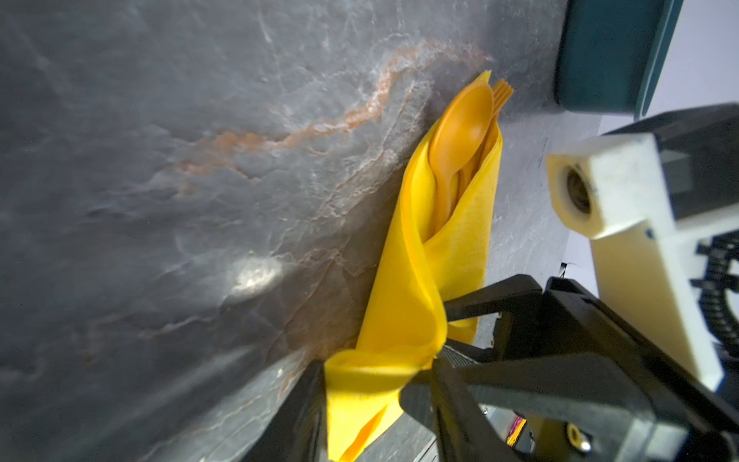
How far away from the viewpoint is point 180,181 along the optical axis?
2.63 inches

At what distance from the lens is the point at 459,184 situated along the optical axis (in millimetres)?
152

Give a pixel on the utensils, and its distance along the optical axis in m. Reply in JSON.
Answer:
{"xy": [460, 128], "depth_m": 0.131}

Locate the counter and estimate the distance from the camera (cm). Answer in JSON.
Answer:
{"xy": [160, 200], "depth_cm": 6.5}

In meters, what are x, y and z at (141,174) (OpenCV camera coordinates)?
(-0.055, -0.012, 0.061)

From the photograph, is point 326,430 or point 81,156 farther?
point 326,430

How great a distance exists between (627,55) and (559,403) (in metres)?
0.251

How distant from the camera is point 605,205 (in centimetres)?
8.8

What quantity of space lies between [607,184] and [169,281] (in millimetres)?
138

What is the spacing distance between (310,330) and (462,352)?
0.092 metres

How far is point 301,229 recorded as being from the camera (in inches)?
3.73

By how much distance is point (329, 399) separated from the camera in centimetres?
10.4

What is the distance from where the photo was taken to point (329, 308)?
0.114 metres

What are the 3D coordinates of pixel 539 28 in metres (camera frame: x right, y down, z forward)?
(0.125, -0.141, 0.196)

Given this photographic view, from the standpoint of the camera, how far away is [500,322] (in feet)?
0.511

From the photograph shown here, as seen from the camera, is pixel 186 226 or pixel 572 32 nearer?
pixel 186 226

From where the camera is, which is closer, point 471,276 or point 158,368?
point 158,368

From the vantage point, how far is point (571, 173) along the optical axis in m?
0.102

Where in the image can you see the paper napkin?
(403, 288)

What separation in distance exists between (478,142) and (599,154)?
60mm
